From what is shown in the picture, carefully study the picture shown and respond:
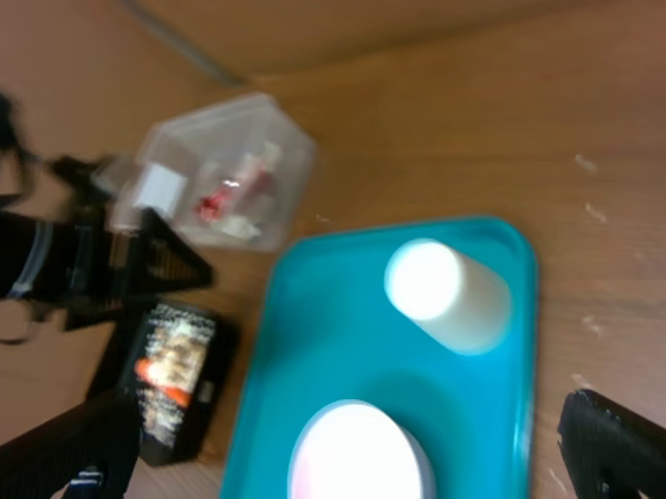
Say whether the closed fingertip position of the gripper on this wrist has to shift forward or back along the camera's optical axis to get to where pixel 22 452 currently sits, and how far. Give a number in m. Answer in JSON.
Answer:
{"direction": "back", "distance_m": 0.029}

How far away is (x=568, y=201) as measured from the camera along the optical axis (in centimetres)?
35.7

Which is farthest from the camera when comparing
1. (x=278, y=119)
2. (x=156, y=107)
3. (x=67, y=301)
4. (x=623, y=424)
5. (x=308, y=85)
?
(x=156, y=107)

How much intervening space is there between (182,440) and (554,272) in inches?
17.14

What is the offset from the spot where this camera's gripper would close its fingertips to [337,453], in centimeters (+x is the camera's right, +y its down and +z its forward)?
(0.1, 12.5, 25.7)

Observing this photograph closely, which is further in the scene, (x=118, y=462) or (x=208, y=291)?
(x=208, y=291)

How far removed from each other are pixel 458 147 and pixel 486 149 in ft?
0.105

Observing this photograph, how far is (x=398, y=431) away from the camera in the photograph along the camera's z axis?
0.329 meters

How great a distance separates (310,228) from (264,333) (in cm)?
13.9

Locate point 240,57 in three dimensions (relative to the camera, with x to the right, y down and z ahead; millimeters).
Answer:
(-159, -334, 785)

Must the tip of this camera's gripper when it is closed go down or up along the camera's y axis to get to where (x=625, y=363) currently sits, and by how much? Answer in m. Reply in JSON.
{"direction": "down", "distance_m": 0.041}

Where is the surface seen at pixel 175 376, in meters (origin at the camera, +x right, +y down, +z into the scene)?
(-0.202, 0.164, 0.588)

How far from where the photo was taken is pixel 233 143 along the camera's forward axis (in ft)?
2.350

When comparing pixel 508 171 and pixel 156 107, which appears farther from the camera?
pixel 156 107

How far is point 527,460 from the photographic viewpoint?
302 millimetres

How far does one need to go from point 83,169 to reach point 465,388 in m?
0.348

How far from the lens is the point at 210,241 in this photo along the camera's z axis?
664 millimetres

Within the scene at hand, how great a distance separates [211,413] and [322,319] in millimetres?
188

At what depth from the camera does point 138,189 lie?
2.503 ft

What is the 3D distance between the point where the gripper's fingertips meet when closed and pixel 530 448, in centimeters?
27.1

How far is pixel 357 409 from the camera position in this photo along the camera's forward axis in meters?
0.350

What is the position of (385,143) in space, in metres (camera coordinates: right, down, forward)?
(0.062, -0.126, 0.531)

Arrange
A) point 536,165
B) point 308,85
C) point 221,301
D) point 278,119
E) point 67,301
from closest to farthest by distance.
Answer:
point 67,301 < point 536,165 < point 278,119 < point 221,301 < point 308,85

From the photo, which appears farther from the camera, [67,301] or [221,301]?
[221,301]

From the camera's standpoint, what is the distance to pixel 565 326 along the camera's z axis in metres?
0.322

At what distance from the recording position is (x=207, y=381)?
1.767 feet

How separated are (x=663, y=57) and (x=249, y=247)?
489 millimetres
